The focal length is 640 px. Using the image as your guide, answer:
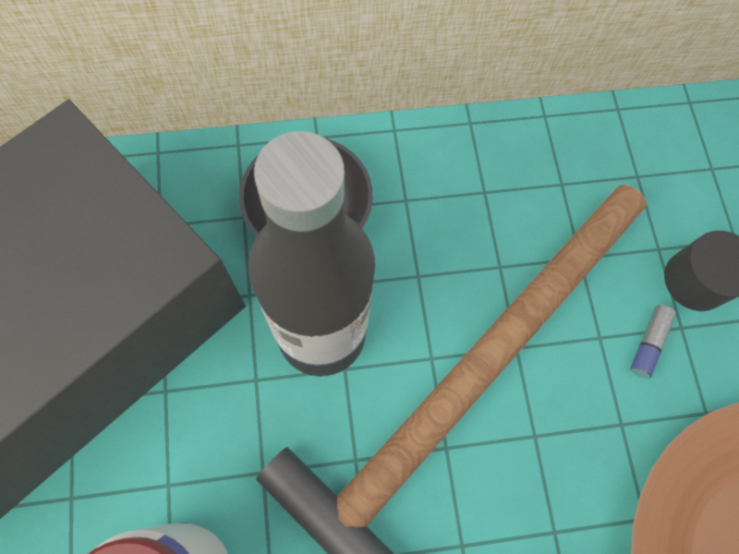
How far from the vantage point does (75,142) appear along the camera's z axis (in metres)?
0.365

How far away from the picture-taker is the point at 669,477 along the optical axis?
0.395 metres

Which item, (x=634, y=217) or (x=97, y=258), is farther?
(x=634, y=217)

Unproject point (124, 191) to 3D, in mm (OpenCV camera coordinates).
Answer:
(-137, -48, 357)

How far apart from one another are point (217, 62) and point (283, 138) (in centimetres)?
63.6

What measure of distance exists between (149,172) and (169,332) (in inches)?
6.01

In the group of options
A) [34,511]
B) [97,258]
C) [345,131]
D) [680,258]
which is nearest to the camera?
[97,258]

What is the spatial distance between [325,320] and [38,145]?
20.6cm

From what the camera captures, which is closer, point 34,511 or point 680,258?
point 34,511

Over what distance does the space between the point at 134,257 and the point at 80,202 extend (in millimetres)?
46

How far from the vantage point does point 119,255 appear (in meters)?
0.345

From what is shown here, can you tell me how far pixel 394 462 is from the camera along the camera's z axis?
0.384 m

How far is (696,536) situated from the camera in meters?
0.398

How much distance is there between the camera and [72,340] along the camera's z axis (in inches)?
12.97

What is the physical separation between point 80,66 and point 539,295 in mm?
634

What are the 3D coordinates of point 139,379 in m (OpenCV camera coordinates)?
(-0.140, 0.063, 0.390)

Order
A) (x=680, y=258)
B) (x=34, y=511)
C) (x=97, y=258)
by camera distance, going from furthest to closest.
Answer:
(x=680, y=258) → (x=34, y=511) → (x=97, y=258)

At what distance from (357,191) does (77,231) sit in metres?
0.186

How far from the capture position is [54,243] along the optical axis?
0.346m

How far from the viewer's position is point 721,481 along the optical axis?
40.8 centimetres

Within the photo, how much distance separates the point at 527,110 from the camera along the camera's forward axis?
496 millimetres

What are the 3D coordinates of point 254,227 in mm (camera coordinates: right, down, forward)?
(-77, -33, 428)

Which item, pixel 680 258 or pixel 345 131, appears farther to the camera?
pixel 345 131
